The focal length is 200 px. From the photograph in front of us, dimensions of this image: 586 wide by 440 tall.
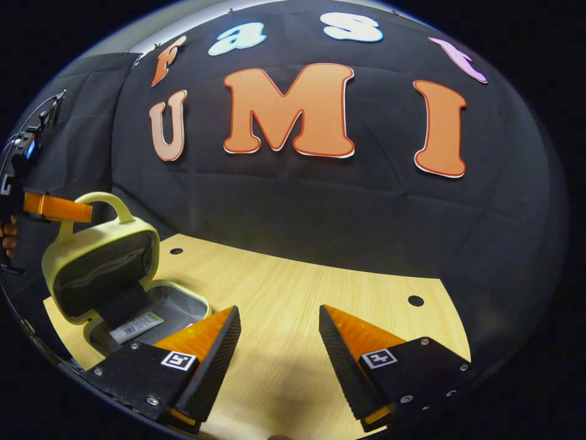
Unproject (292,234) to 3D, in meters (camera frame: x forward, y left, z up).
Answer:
(0.639, 0.003, -0.055)

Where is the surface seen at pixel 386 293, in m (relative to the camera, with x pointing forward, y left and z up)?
(0.523, -0.298, -0.255)

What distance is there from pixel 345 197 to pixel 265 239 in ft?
1.050

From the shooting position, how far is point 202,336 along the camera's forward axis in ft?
0.301

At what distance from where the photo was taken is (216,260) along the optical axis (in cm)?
64.7

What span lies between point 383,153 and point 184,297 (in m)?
0.644

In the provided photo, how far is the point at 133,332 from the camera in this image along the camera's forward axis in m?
0.261

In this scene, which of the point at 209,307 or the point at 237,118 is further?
the point at 237,118

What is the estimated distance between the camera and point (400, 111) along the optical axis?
376 millimetres

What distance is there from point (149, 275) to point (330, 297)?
0.499m

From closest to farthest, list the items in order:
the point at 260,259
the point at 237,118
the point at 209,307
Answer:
the point at 209,307, the point at 237,118, the point at 260,259

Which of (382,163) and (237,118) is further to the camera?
(237,118)

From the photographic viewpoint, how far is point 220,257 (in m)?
0.670

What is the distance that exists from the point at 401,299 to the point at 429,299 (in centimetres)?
11.3

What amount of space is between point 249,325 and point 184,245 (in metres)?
0.509

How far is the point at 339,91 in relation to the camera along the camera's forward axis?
1.315 ft

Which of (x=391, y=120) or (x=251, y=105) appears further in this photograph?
(x=251, y=105)

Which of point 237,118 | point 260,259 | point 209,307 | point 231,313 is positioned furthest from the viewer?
point 260,259

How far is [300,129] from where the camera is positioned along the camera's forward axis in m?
0.482

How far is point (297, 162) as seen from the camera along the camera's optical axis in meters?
0.530

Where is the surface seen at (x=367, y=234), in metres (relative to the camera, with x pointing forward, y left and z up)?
(0.556, -0.223, -0.047)

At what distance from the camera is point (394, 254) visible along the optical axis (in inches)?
21.82

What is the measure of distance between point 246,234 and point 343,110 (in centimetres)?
56.0
